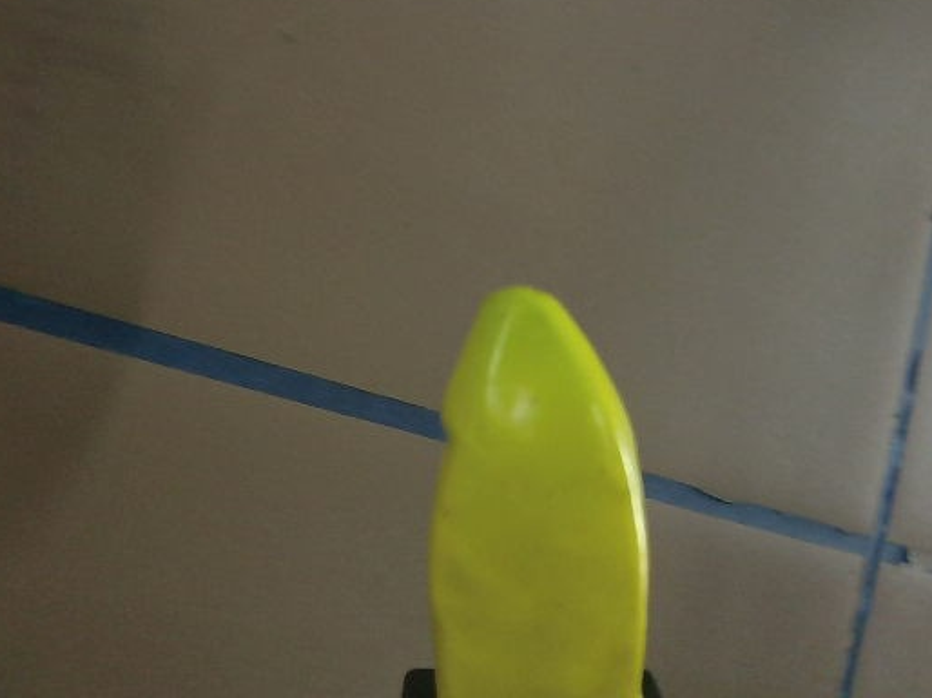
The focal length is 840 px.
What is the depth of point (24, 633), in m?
0.241
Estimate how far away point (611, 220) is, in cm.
31.5
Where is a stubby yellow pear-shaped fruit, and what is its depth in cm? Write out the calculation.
Pixel: (537, 530)
Edges: (437, 493), (642, 493)
Size in pixels = 642 - 437 = 205 px
Actual size ~ 3.3 cm
Distance from the camera = focal length * actual size / size in pixels = 840 * 3.3 / 205 = 13.5 cm
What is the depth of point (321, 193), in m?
0.276
